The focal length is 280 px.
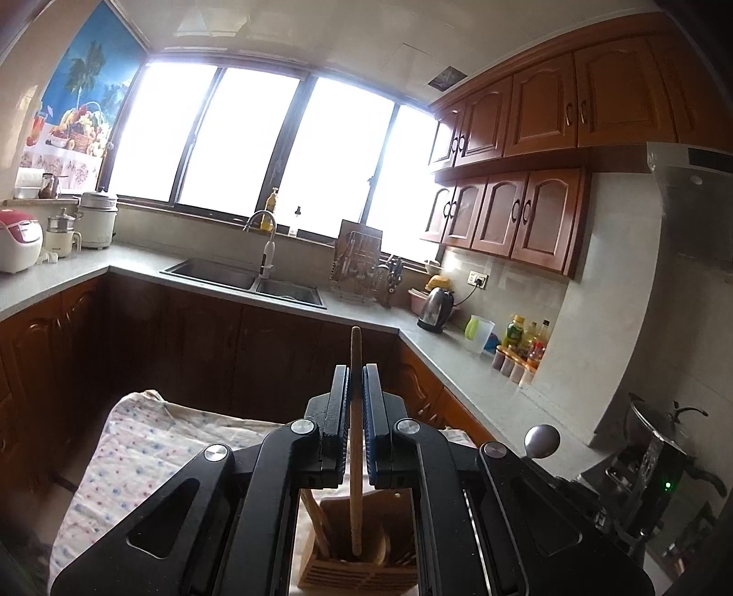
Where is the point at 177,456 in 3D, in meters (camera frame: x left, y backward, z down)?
(0.291, -0.352, 0.259)

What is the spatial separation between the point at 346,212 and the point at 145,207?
1.38 metres

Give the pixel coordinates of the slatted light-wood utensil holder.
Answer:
(361,570)

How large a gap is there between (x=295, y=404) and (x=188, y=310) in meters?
0.67

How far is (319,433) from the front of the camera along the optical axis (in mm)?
79

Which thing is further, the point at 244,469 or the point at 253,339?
the point at 253,339

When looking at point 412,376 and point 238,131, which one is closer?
point 412,376

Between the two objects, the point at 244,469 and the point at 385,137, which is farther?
the point at 385,137

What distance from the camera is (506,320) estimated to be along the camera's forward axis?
1344 millimetres

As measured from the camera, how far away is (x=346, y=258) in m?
1.57

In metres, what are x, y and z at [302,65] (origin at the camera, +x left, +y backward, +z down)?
(0.356, -1.477, -1.675)

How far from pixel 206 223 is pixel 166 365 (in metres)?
0.88

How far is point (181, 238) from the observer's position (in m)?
1.51

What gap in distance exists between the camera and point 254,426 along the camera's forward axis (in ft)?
1.61

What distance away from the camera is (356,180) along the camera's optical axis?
1843 mm

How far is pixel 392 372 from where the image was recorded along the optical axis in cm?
127.8

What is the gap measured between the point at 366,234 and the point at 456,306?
0.75m

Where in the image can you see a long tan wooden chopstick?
[355, 440]

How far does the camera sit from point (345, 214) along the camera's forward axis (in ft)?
6.16
